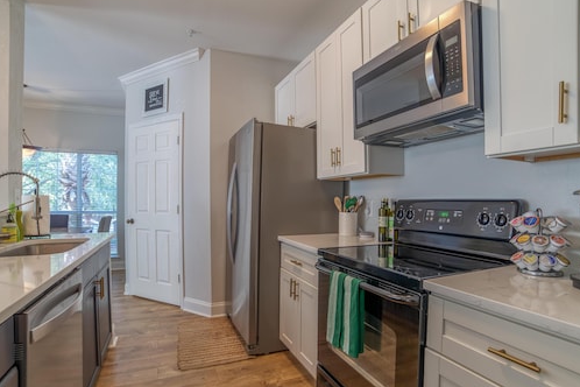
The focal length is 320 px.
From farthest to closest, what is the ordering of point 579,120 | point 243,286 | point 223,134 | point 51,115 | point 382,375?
point 51,115 → point 223,134 → point 243,286 → point 382,375 → point 579,120

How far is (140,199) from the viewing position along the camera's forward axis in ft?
12.9

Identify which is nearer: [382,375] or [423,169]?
[382,375]

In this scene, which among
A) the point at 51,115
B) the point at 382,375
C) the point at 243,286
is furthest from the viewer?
the point at 51,115

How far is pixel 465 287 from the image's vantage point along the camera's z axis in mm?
990

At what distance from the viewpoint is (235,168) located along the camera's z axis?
2781 mm

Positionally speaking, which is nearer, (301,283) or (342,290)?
(342,290)

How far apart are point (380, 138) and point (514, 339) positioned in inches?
50.4

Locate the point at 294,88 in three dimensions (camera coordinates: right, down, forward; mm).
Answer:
(40, -947, 2906)

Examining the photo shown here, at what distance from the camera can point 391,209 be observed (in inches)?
83.9

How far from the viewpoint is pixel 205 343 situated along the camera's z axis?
2.59 metres

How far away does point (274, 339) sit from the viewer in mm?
2401

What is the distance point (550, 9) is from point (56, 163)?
20.8 feet

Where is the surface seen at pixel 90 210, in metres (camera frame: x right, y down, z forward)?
(-3.42, 0.30, 5.49)

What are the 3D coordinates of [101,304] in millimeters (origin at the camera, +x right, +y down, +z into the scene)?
(-1289, 768, 2164)

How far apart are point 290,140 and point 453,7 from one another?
1.40 m

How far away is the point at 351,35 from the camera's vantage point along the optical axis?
2.10 m

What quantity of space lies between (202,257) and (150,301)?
1021 mm

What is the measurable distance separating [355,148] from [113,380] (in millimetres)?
2189

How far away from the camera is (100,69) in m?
3.88

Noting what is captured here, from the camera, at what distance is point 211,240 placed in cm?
330

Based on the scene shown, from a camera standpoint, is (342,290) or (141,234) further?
(141,234)

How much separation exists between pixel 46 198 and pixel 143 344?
53.3 inches
